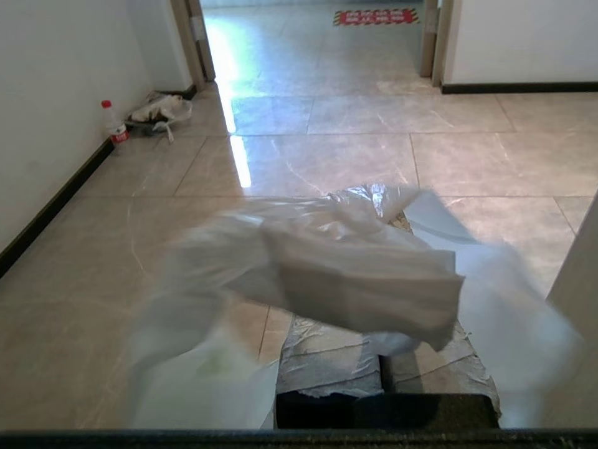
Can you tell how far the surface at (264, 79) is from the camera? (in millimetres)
2142 millimetres

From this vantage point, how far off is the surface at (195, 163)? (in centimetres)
154.0 centimetres

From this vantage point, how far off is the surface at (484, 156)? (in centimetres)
140.0 centimetres

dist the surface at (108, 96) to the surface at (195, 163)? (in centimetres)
49.4 centimetres

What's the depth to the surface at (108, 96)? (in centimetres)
166.7 centimetres

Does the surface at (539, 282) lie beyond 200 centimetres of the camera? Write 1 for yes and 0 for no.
0

